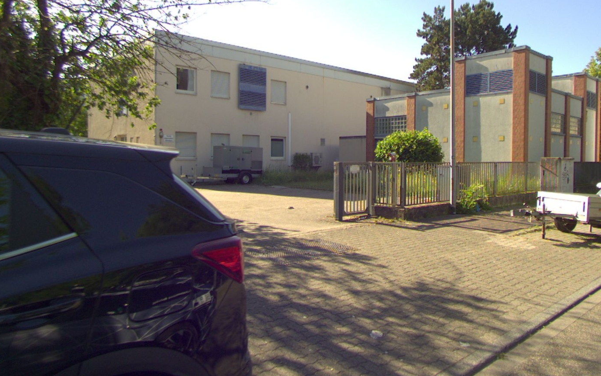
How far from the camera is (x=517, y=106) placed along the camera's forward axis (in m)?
18.6

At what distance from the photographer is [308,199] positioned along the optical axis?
14.9m

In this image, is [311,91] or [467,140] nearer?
[467,140]

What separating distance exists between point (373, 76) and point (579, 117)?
15608 millimetres

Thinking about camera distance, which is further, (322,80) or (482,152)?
(322,80)

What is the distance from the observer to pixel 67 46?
6.92m

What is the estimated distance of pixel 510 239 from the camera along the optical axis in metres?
8.05

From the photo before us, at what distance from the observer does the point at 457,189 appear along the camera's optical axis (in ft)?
38.5

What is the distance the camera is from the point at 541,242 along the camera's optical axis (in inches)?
311

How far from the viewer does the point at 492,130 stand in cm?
1958

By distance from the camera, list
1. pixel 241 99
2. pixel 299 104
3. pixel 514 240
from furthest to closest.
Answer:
pixel 299 104
pixel 241 99
pixel 514 240

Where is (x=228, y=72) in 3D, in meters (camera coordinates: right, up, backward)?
(-4.41, 6.79, -25.96)

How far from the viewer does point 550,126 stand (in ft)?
66.2

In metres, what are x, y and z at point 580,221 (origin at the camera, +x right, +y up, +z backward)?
(6.20, -0.71, -9.64)

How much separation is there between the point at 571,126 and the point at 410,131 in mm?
9768

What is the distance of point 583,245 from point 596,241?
533 mm

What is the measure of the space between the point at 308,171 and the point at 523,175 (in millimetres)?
17227

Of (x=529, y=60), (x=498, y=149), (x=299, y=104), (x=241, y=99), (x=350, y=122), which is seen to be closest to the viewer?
(x=529, y=60)

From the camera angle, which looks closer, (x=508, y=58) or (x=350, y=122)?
(x=508, y=58)

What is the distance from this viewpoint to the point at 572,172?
15.9m

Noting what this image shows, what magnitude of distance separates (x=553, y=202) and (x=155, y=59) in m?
8.54

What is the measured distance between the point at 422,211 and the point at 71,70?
8.48 meters

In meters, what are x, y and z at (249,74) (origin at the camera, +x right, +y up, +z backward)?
(-3.22, 6.90, -26.65)
